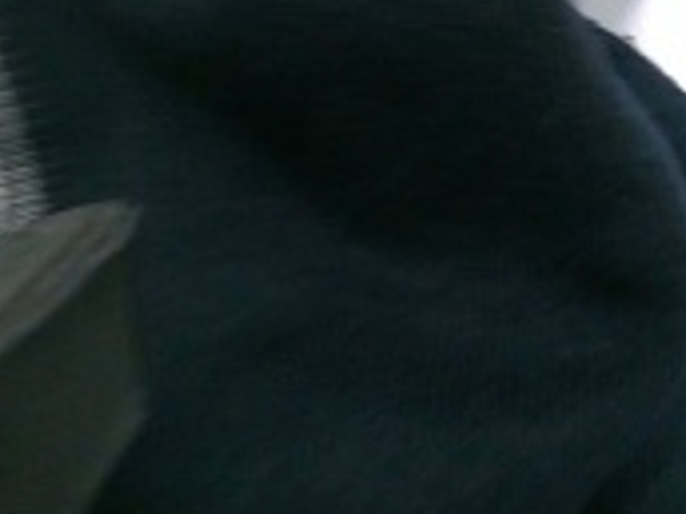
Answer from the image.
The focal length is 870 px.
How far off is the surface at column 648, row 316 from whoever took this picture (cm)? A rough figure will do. 12 centimetres
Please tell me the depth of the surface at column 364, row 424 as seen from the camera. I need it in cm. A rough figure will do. 12 centimetres
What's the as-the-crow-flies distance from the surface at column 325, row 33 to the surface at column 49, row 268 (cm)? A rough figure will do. 6 centimetres
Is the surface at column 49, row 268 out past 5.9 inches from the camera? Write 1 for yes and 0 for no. 0
